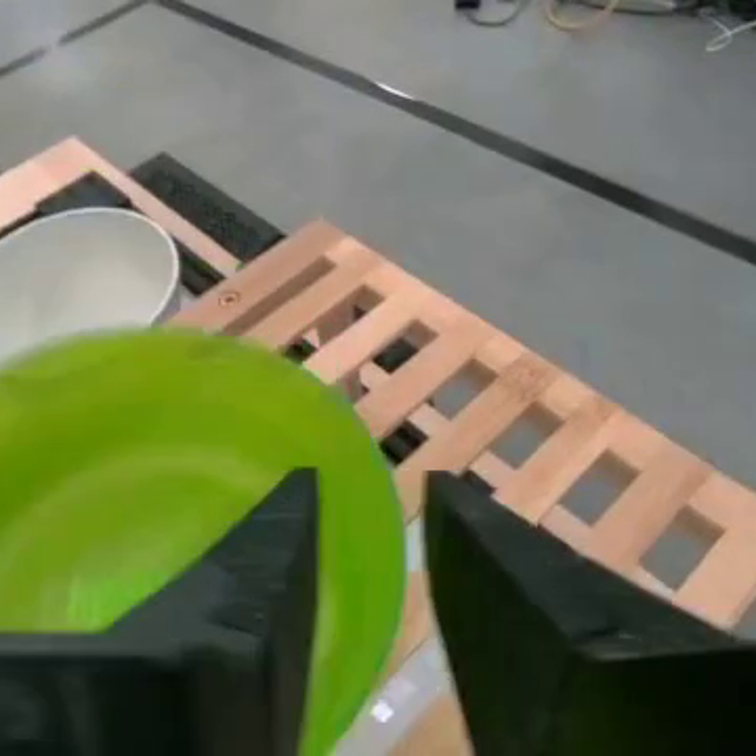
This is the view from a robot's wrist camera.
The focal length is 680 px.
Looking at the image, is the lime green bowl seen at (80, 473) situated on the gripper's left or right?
Left.
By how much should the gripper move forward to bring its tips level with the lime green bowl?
Approximately 7.6 cm.
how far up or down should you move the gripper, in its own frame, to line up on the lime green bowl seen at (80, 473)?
3.7 cm down.
